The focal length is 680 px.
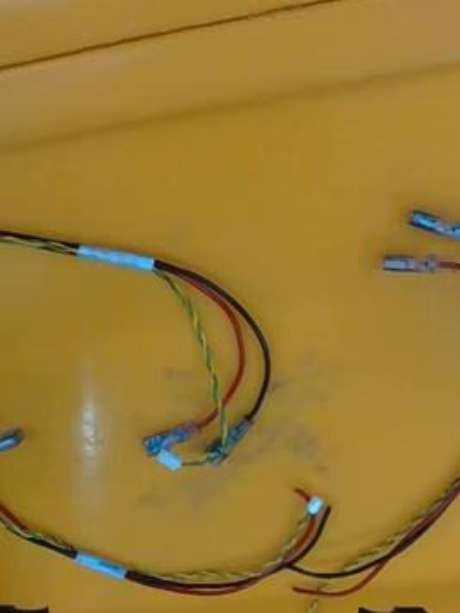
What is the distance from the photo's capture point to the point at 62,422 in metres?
0.248

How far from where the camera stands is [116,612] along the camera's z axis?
0.304 m

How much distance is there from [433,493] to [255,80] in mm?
196

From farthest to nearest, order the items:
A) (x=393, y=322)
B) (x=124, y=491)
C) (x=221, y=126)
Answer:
(x=124, y=491)
(x=393, y=322)
(x=221, y=126)

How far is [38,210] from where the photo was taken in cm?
20.7

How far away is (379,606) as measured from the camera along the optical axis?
302mm

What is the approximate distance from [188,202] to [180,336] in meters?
0.048

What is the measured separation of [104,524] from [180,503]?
0.034 m

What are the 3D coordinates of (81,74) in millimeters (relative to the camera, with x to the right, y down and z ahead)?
(-28, -43, 126)

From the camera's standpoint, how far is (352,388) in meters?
0.241

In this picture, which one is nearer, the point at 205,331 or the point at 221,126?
the point at 221,126

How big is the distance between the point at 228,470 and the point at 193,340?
6.1 cm

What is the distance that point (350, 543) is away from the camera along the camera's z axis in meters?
0.280

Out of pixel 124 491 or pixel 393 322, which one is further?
pixel 124 491

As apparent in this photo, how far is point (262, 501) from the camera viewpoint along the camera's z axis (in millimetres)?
268

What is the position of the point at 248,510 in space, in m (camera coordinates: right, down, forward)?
(0.007, 0.081, 0.271)

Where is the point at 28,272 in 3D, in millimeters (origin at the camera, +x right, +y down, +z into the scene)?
(-65, -11, 217)

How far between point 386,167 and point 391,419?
9.5cm

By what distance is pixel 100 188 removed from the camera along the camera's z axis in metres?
0.203

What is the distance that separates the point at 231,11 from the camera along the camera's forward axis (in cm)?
12.0

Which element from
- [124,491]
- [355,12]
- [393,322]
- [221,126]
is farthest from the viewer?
[124,491]

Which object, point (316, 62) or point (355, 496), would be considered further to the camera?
point (355, 496)

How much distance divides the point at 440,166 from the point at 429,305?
0.047m
